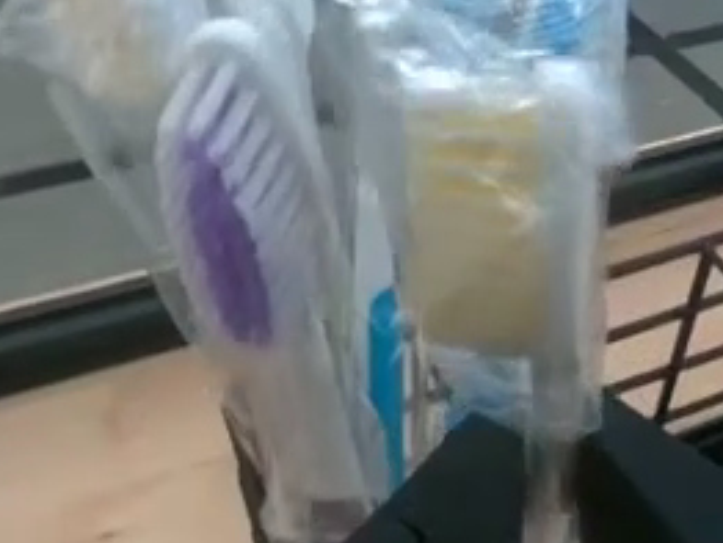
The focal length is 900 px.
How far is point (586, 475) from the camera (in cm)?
9.4
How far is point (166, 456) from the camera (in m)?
0.276
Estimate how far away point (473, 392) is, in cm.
9.7
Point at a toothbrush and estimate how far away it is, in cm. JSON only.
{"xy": [235, 144], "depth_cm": 8.8}
